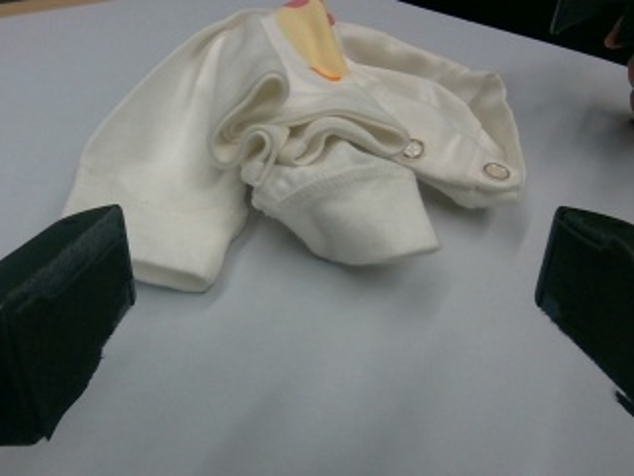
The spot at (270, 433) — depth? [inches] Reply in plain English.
About 5.0 inches.
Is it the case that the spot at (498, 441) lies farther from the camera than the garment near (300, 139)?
No.
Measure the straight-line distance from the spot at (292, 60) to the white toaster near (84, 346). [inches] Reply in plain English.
The camera can't see the white toaster from here.
